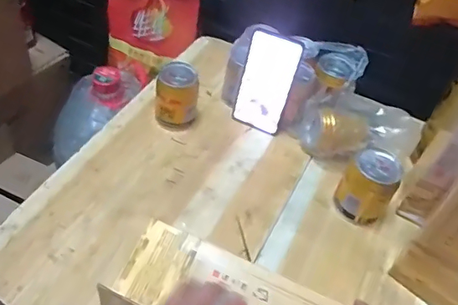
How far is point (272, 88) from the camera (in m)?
0.709
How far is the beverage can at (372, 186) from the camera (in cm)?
62.1
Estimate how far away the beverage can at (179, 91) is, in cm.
72.2
